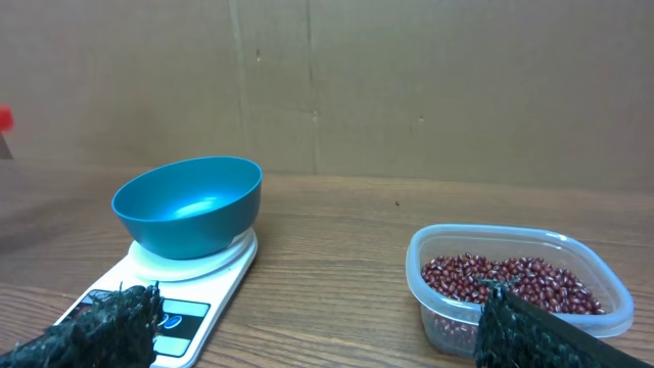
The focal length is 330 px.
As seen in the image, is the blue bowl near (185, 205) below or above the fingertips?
The blue bowl near (185, 205) appears above the fingertips in the image.
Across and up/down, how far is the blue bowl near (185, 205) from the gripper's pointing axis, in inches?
It's 7.5in to the left and 5.7in down in the gripper's frame.
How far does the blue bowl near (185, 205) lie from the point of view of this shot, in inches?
17.7in from the camera.
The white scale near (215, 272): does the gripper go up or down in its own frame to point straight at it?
Move down.
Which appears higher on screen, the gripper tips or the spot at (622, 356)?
The gripper tips are higher in the image.
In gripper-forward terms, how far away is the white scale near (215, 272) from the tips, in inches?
About 8.4in along the axis.
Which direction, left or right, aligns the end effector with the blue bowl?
Confirmed: left.
